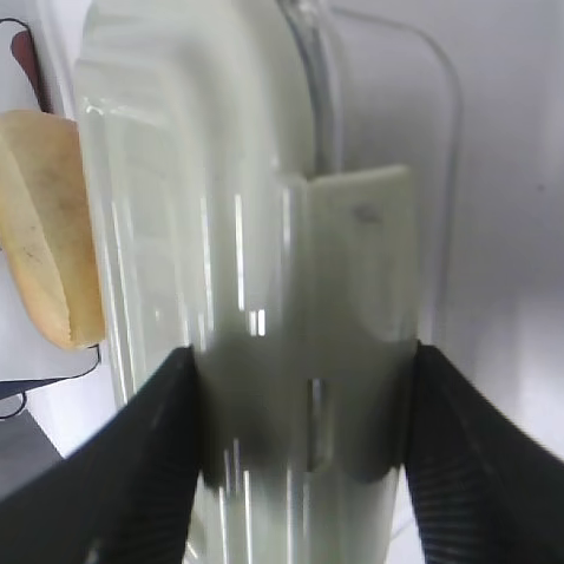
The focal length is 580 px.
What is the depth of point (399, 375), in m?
0.099
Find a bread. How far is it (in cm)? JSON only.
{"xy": [37, 235], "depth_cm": 24.9}
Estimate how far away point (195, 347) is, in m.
0.112
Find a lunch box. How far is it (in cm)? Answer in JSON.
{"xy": [235, 235], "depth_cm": 9.5}
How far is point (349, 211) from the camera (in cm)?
8.5
